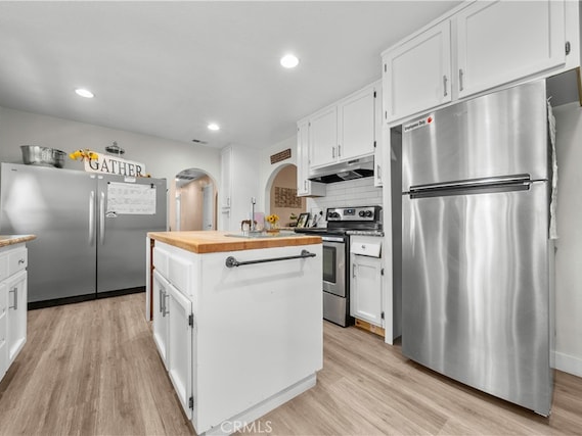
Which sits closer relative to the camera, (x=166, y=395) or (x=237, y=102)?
(x=166, y=395)

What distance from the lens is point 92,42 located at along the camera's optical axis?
81.1 inches

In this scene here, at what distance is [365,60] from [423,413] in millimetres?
2691

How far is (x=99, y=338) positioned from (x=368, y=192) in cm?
317

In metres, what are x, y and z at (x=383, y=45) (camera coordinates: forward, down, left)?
(2.14, -1.45, -0.77)

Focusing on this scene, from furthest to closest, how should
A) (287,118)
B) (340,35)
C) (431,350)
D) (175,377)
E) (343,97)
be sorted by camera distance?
(287,118)
(343,97)
(340,35)
(431,350)
(175,377)

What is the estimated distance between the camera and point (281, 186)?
6.27 metres

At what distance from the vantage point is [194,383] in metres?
1.14

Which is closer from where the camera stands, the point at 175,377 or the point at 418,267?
the point at 175,377

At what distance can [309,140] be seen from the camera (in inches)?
139

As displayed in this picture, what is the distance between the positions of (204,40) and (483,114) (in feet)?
6.90

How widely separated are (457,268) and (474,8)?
166 centimetres

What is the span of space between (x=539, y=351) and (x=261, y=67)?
2.87m

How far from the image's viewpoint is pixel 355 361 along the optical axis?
6.18 feet

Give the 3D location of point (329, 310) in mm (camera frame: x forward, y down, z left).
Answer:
(2715, 995, -414)

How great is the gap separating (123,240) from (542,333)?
4.25 metres

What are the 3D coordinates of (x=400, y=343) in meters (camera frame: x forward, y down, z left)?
(2.20, 1.08, -0.94)

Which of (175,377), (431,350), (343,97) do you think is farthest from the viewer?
(343,97)

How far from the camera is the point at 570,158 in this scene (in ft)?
5.70

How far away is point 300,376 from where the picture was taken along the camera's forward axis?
1.47 meters

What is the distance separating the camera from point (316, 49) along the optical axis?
2.20 metres

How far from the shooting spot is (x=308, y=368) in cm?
151
